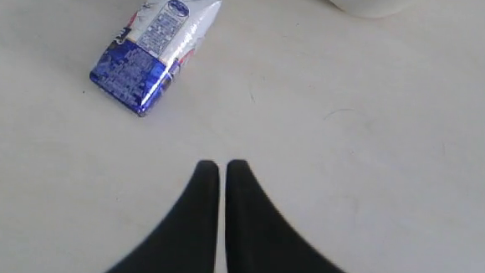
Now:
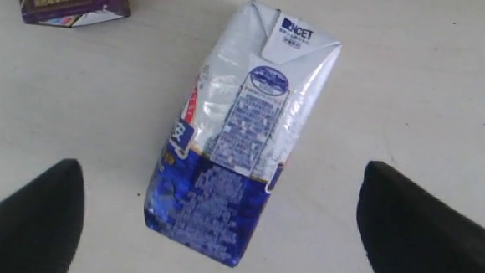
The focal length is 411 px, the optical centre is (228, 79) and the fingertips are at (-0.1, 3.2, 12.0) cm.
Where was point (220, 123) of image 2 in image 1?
[146, 25]
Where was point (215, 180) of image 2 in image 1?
[136, 56]
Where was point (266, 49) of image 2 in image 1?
out of view
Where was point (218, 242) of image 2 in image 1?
[131, 93]
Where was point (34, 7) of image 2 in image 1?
out of view
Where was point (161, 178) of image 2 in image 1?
[105, 56]
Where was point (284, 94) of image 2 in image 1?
[185, 16]
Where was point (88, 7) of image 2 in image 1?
out of view
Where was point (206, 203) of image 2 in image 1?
[129, 68]
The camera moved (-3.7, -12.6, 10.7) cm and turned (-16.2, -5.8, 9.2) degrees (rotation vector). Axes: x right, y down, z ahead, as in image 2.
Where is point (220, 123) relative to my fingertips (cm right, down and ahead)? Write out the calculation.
Same point in image 1: (146, 25)
Lens distortion: small
With the camera's turn undone = (146, 25) rotated by (16.2, 5.8, -9.2) degrees = (166, -87)
Disparity in y = -87 - 123 = -210 px
Pixels from centre = -87 - 79 = -166 px
Depth = (focal length * move down - pixels from centre * move ahead) / disparity = (411 * (-12.6) - (-166) * 10.7) / (-210) = (-5178.6 - (-1776.2)) / (-210) = -3402.4 / (-210) = 16.2 cm
Right of the camera = (x - centre x) * depth / focal length = (220 - 228) * 16.2 / 411 = -0.3 cm
Down from the camera = (y - centre y) * depth / focal length = (123 - 79) * 16.2 / 411 = 1.7 cm
From the fingertips = (right, down, depth) - fingertips = (-0.3, 1.7, 16.2) - (-0.1, 3.2, 12.0) = (-0.2, -1.5, 4.2) cm
Is that point where the fingertips would close? no
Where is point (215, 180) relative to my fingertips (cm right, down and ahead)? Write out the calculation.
Same point in image 1: (136, 56)
Lens distortion: small
With the camera's turn undone = (136, 56) rotated by (16.2, 5.8, -9.2) degrees = (163, -51)
Disparity in y = -51 - 180 = -231 px
Pixels from centre = -51 - 79 = -130 px
Depth = (focal length * move down - pixels from centre * move ahead) / disparity = (411 * (-12.6) - (-130) * 10.7) / (-231) = (-5178.6 - (-1391)) / (-231) = -3787.6 / (-231) = 16.4 cm
Right of the camera = (x - centre x) * depth / focal length = (215 - 228) * 16.4 / 411 = -0.5 cm
Down from the camera = (y - centre y) * depth / focal length = (180 - 79) * 16.4 / 411 = 4.0 cm
From the fingertips = (right, down, depth) - fingertips = (-0.5, 4.0, 16.4) - (-0.1, 3.2, 12.0) = (-0.4, 0.8, 4.4) cm
Is that point where the fingertips would close? no
